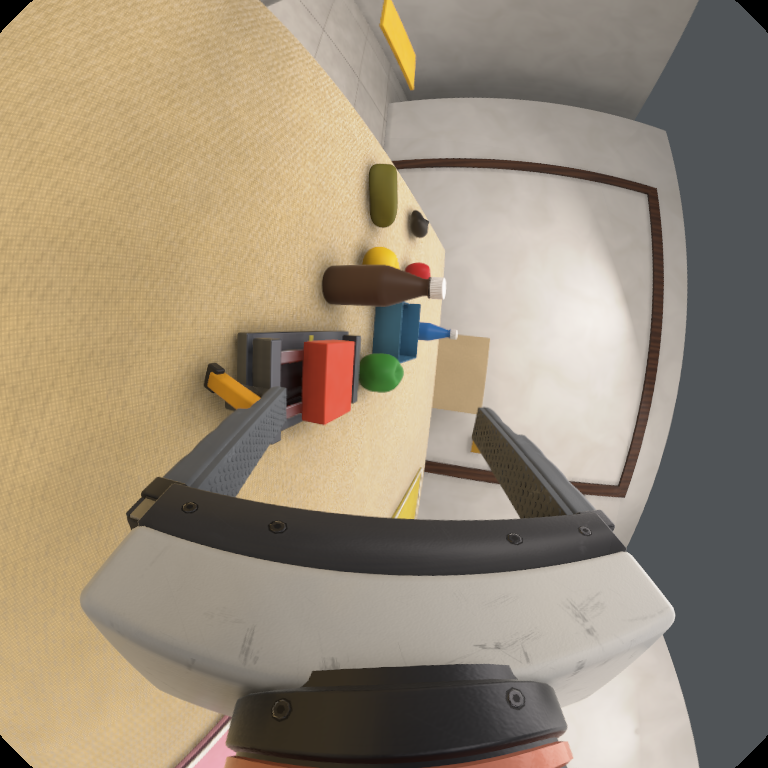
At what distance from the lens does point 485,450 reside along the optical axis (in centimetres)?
18.4

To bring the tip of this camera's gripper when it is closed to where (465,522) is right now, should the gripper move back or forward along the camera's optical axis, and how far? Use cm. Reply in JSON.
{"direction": "back", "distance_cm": 13.2}

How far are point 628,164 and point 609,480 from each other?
2.696 meters

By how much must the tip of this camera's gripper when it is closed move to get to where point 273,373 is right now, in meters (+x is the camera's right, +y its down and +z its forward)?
(-0.098, -0.030, 0.064)

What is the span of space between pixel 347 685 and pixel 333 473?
1.654 ft

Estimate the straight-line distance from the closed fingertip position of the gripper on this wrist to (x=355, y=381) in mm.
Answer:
252

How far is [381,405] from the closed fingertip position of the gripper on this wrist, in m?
0.513

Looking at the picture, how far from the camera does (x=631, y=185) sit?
63.31 inches

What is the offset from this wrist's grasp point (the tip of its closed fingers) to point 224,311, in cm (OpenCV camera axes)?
(-14.1, -8.5, 4.2)

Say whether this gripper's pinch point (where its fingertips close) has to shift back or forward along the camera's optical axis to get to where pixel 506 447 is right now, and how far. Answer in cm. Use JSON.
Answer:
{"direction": "back", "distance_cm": 5.2}

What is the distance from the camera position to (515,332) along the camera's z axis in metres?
2.190

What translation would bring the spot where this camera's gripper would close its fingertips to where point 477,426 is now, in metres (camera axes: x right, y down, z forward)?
(0.064, 0.008, -0.004)

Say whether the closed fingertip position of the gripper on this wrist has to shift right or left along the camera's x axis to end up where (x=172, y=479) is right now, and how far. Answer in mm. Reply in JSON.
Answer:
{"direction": "left", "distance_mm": 71}

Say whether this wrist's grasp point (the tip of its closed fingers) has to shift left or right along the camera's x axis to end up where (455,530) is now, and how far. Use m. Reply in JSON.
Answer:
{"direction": "right", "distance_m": 0.019}

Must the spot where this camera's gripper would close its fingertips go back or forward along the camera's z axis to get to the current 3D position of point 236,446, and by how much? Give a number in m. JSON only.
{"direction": "back", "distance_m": 0.086}

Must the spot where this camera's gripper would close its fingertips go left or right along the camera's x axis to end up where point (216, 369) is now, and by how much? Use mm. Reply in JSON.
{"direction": "left", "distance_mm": 130}

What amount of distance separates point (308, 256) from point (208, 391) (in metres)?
0.210

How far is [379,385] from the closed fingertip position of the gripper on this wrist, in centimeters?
32.3

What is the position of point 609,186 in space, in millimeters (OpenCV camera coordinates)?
(1817, -1591, 1707)

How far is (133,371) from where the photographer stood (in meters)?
0.170
